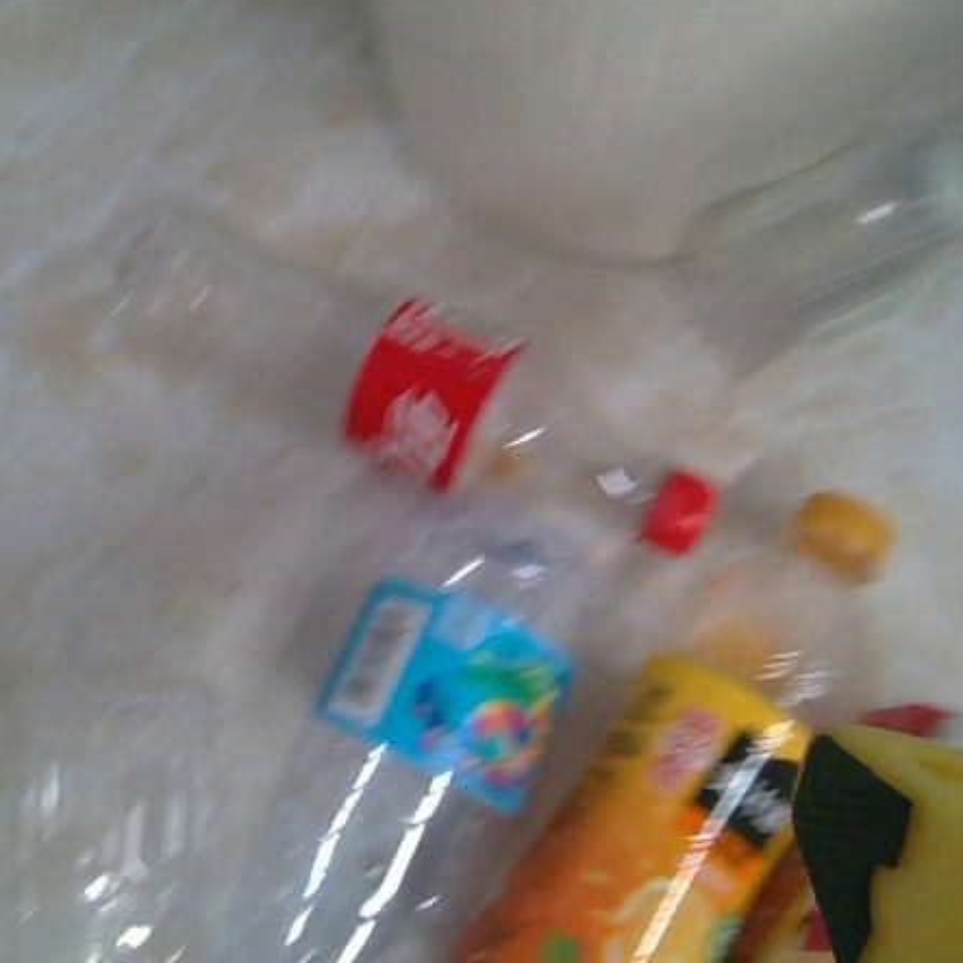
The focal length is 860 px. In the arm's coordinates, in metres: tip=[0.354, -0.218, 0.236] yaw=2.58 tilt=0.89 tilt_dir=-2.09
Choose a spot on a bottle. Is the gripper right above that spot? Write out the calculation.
Bottle: pixel (446, 398)
Where the gripper would land: (404, 816)
Offset right in the picture ≈ 0.017 m
Offset up in the picture ≈ 0.127 m
Picture right, in the arm's axes = (cos(yaw), sin(yaw)) = (cos(2.58), sin(2.58)) = (-0.846, 0.533)
Picture up, in the arm's axes = (-sin(yaw), cos(yaw)) = (-0.533, -0.846)
Move = offset right * picture right + offset up * picture up = 0.017 * (-0.846, 0.533) + 0.127 * (-0.533, -0.846) = (-0.082, -0.098) m
Goal = tip + move = (0.354, -0.218) + (-0.082, -0.098) = (0.272, -0.316) m
Length of the move = sqrt((-0.082)^2 + (-0.098)^2) = 0.128 m
Lined up (within 0.02 m)? 0.128 >= 0.02, so no
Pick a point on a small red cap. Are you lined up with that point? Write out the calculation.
Small red cap: pixel (681, 507)
Where the gripper would land: (404, 816)
Offset right in the picture ≈ 0.094 m
Offset up in the picture ≈ 0.093 m
Picture right, in the arm's axes = (cos(yaw), sin(yaw)) = (cos(2.58), sin(2.58)) = (-0.846, 0.533)
Picture up, in the arm's axes = (-sin(yaw), cos(yaw)) = (-0.533, -0.846)
Move = offset right * picture right + offset up * picture up = 0.094 * (-0.846, 0.533) + 0.093 * (-0.533, -0.846) = (-0.129, -0.029) m
Goal = tip + move = (0.354, -0.218) + (-0.129, -0.029) = (0.225, -0.247) m
Length of the move = sqrt((-0.129)^2 + (-0.029)^2) = 0.132 m
Lined up (within 0.02 m)? 0.132 >= 0.02, so no
